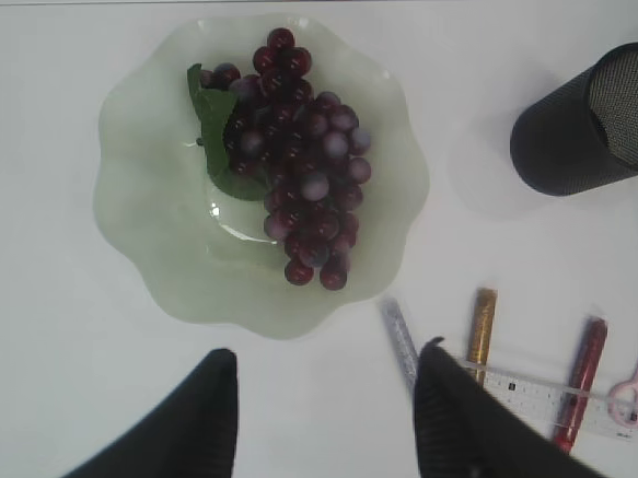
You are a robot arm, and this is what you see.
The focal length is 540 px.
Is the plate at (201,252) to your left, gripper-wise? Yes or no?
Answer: yes
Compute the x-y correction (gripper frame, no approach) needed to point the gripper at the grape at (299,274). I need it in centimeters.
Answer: 1.5 cm to the left, 6.6 cm down
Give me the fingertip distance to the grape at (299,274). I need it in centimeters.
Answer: 21.9 cm
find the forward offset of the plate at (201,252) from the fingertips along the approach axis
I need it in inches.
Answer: 10.2 in
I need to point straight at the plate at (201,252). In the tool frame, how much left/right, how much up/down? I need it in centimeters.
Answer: 8.7 cm to the left, 7.2 cm down
